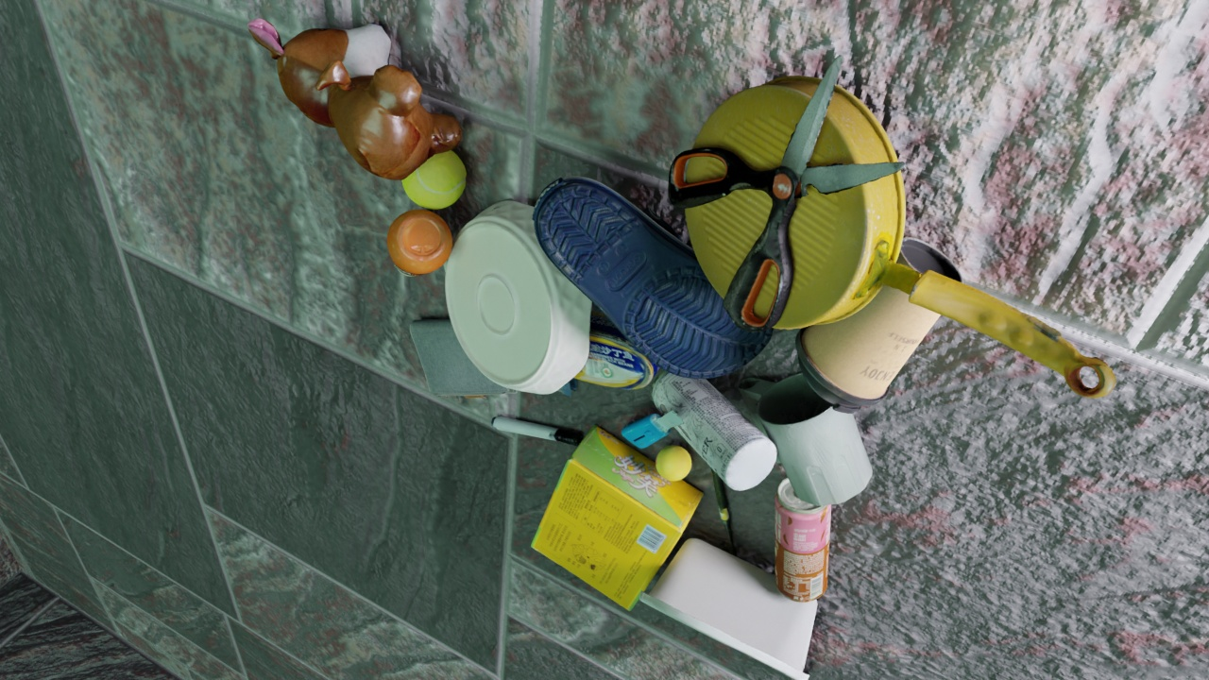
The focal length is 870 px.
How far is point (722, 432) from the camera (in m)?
0.824
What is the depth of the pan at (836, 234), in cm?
64.9
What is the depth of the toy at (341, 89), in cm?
83.6
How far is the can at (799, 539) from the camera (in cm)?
93.5
